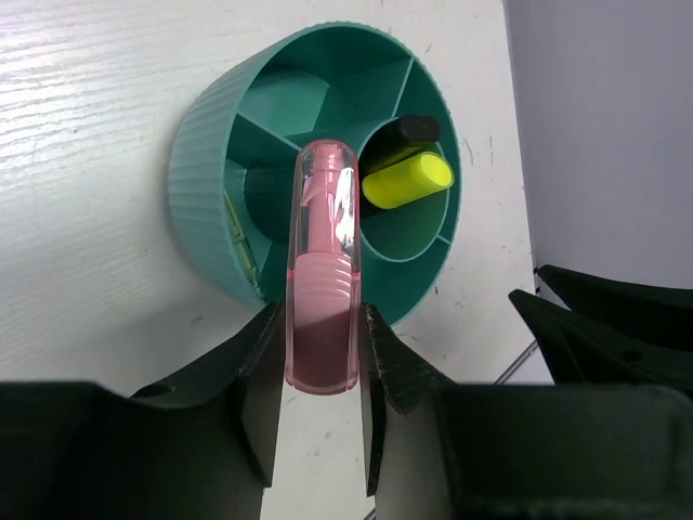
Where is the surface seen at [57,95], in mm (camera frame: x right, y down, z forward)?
(-133, -80, 200)

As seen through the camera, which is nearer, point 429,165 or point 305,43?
point 429,165

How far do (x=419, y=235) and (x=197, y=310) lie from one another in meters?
0.141

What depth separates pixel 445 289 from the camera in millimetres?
409

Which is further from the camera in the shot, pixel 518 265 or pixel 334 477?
pixel 518 265

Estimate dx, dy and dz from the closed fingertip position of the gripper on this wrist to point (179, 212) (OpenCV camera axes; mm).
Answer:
(-70, -41, 51)

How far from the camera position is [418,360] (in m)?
0.093

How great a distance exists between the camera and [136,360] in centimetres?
23.9

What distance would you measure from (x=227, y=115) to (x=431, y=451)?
0.147m

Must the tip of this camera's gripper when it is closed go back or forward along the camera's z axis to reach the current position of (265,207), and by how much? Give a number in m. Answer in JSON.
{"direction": "forward", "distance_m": 0.075}

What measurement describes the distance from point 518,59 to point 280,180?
15.94 inches

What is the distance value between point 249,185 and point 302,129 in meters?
0.054

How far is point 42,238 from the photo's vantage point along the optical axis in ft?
0.668

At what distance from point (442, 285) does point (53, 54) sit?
1.096ft

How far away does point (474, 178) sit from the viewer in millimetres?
415

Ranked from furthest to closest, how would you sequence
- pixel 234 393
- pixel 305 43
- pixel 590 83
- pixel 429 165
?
pixel 590 83
pixel 305 43
pixel 429 165
pixel 234 393

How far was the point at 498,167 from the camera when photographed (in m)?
0.439

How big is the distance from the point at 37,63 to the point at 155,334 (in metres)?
0.146

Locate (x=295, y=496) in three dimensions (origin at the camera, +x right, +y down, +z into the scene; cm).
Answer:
(-3.3, 18.0, 32.6)

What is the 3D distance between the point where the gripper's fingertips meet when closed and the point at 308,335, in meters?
0.012

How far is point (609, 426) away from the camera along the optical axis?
0.105 ft

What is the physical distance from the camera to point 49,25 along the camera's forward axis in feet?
0.638

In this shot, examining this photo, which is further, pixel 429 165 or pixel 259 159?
pixel 259 159

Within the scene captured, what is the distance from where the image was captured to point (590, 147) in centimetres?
46.4

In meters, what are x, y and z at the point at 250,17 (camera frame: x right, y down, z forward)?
(-0.053, -0.148, 0.254)

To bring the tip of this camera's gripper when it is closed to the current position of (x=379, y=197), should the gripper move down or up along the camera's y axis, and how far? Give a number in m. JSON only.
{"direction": "up", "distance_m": 0.047}

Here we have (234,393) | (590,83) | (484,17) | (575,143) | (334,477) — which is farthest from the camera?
(575,143)
